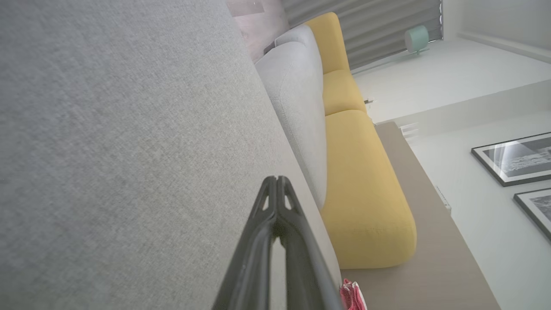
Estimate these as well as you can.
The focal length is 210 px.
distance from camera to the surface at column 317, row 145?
85.8 centimetres
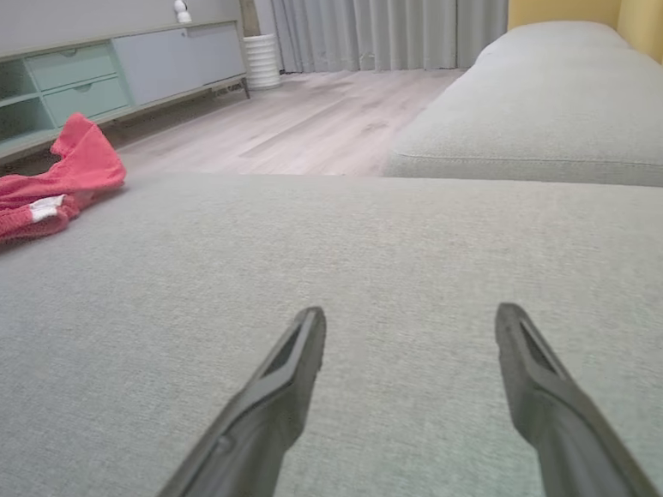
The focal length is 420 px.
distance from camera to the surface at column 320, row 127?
234.8 centimetres
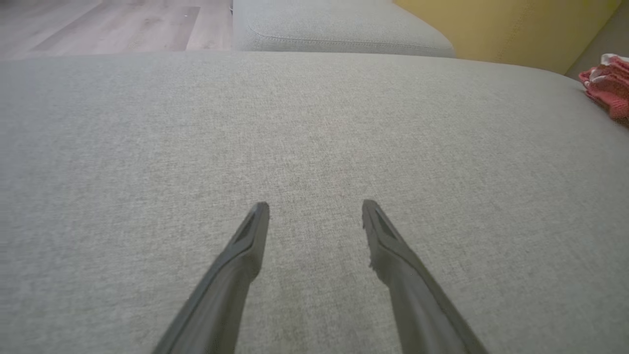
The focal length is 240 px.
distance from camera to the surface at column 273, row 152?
16.7 centimetres
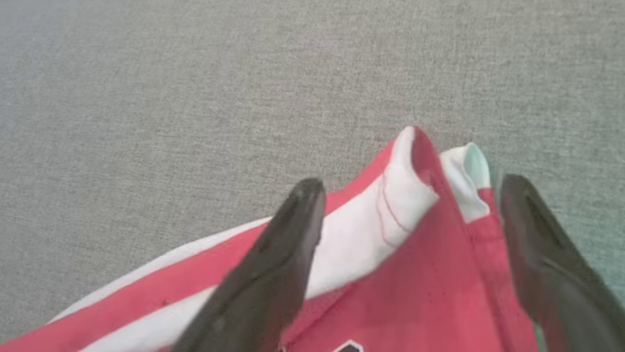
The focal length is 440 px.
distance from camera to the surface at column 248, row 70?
19.4 centimetres
